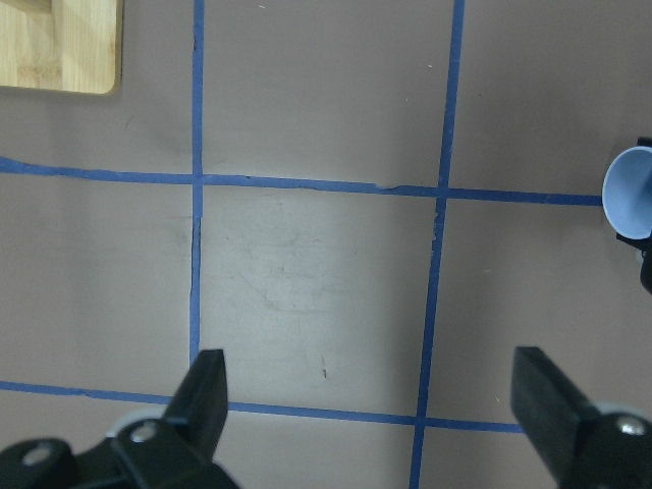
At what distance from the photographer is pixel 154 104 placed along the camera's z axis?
1.506 feet

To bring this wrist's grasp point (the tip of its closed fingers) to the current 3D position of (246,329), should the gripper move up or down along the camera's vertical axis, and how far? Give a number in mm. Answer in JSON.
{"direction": "down", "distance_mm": 50}

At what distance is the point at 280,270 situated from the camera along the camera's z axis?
18.77 inches

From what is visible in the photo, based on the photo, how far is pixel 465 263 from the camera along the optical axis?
465 millimetres

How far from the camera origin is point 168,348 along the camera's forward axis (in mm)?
496

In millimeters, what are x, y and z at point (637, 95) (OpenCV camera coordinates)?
(277, -135, 433)

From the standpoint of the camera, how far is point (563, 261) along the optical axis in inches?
18.08

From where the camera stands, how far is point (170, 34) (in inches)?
17.65

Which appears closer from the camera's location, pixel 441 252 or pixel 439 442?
pixel 441 252

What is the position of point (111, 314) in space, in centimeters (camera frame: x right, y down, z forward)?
(-23.1, 7.4, 49.4)

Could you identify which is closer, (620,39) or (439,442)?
(620,39)

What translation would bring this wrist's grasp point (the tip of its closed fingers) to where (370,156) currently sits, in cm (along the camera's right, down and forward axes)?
(2.3, -12.1, 29.6)

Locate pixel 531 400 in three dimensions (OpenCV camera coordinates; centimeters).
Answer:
(5.4, 4.3, 13.0)

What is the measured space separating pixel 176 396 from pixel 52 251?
44.8 centimetres

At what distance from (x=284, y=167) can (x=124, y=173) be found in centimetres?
15.9

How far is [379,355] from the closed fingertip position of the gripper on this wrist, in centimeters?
33.5

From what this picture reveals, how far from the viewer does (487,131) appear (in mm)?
445

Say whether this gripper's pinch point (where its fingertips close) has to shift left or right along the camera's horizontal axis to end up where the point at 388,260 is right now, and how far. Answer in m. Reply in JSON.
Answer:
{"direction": "right", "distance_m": 0.042}

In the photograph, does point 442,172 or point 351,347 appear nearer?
point 442,172

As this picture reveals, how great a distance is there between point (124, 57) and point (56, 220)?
177 mm

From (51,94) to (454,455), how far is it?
0.545 metres

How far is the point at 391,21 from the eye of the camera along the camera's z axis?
17.15 inches

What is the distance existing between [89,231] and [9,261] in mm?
94

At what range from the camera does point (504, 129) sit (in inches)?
17.49

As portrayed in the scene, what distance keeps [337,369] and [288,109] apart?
26.3 cm
